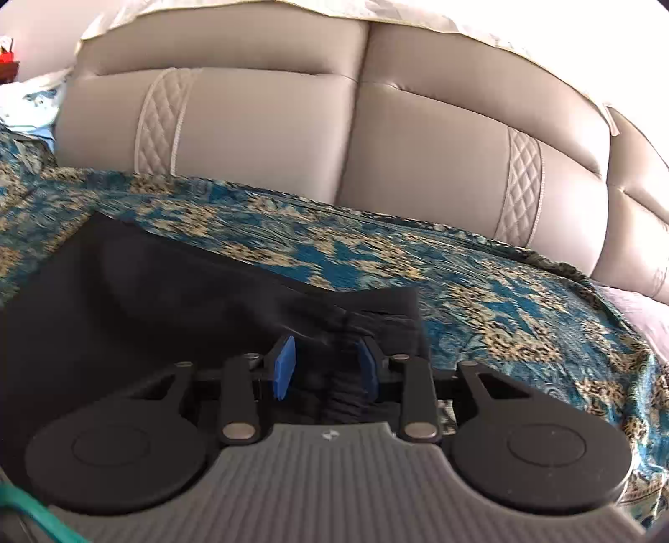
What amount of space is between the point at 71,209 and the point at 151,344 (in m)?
0.34

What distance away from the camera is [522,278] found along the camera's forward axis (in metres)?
0.38

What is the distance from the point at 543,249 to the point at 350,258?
42.2cm

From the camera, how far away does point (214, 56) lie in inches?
17.36

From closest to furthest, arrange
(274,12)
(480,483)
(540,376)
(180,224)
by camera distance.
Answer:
(480,483)
(540,376)
(180,224)
(274,12)

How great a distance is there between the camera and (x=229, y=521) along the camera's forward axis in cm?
3.3

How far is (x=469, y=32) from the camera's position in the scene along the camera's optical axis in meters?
0.42

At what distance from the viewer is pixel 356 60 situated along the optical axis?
1.556ft

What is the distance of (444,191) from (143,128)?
1.727ft

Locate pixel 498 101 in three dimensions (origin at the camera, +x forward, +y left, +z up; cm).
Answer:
(45.9, -30.7, 31.2)

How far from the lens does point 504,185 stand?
0.47m

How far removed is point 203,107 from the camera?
1.426ft

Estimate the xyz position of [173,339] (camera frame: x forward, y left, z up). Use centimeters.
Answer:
(15.0, 8.6, -3.8)

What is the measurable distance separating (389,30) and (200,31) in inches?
13.95

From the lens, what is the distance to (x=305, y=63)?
1.513 ft

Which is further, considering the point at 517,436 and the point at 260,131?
the point at 260,131

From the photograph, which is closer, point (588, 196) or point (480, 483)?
point (480, 483)
